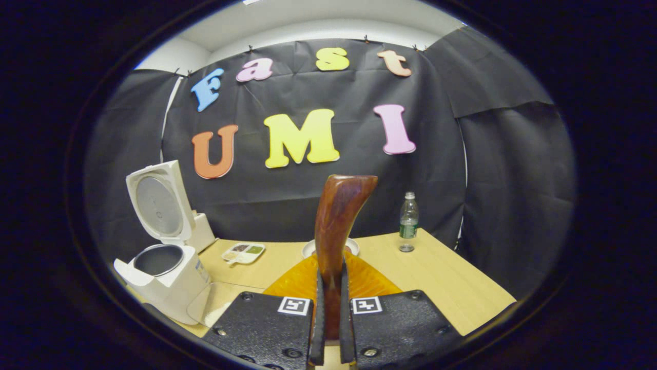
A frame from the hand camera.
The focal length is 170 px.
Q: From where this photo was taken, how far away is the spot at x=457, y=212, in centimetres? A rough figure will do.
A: The spot at x=457, y=212 sits about 77 centimetres away.
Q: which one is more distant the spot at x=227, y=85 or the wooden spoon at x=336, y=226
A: The spot at x=227, y=85 is deeper.
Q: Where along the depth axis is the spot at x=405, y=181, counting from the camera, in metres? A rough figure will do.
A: 0.76 metres, roughly.
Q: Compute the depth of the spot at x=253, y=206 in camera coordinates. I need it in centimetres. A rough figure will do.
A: 73 centimetres or so.
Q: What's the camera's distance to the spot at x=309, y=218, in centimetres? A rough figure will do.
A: Roughly 76 centimetres.
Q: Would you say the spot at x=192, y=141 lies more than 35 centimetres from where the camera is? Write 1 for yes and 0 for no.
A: 1
